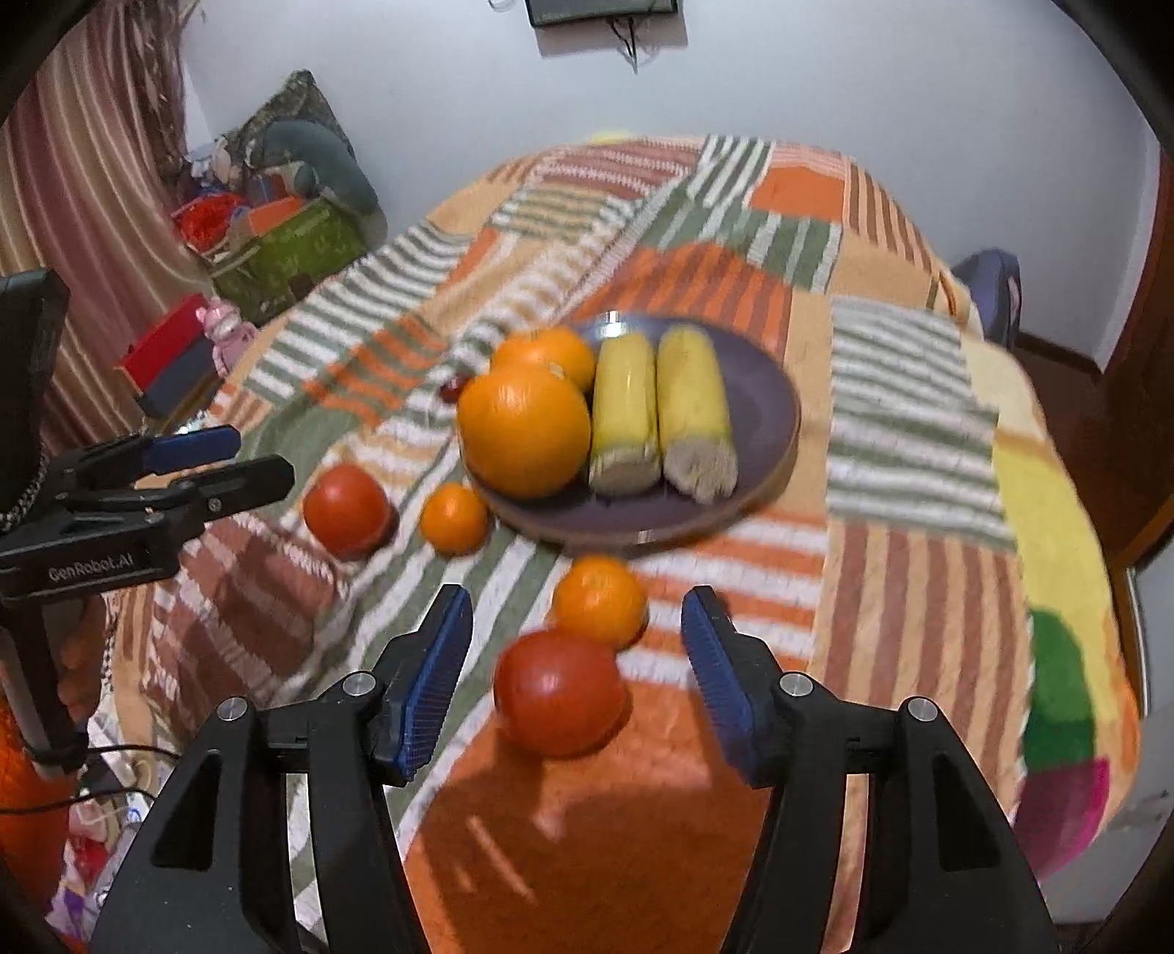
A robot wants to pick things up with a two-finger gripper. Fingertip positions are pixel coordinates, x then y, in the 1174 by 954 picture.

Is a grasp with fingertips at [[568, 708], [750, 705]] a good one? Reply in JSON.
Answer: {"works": false, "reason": "finger_hits_object"}

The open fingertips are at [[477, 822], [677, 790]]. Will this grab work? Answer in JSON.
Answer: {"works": false, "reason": "misses"}

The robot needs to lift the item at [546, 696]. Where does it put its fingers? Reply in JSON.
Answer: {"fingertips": [[470, 713], [650, 688]]}

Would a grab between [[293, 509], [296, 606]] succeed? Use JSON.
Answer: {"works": false, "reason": "misses"}

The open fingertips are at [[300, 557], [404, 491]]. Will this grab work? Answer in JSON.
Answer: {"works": true}

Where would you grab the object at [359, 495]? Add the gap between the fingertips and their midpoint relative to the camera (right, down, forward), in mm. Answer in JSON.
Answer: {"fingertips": [[296, 547], [404, 492]], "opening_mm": 69, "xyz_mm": [-123, 18, 227]}

